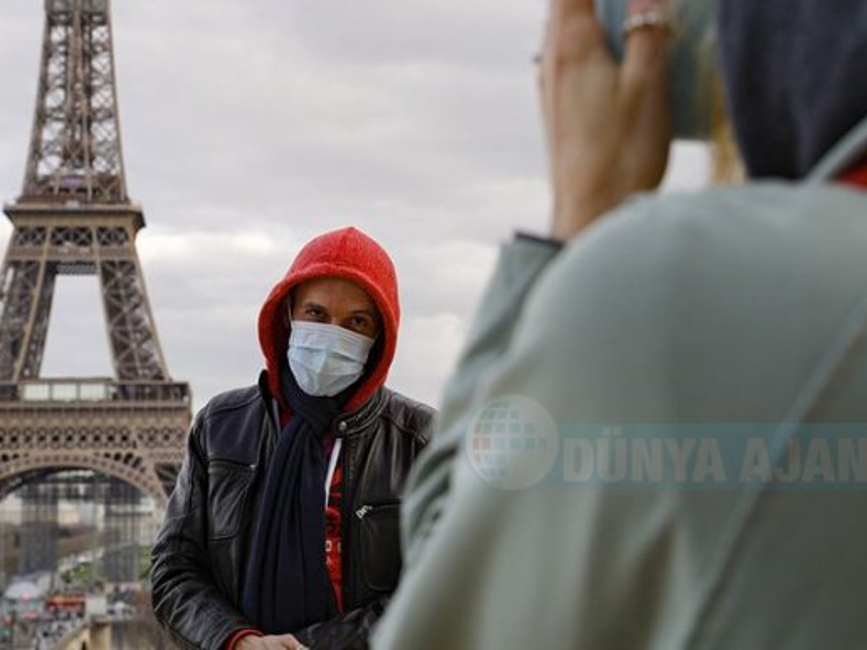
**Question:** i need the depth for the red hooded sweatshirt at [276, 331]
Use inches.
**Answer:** The red hooded sweatshirt at [276, 331] sits about 159.1 in away.

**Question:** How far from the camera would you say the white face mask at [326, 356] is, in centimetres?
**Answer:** 396.1 cm or so.

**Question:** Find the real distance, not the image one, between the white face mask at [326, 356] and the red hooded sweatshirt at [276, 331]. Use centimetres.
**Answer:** 12.8 cm or so.

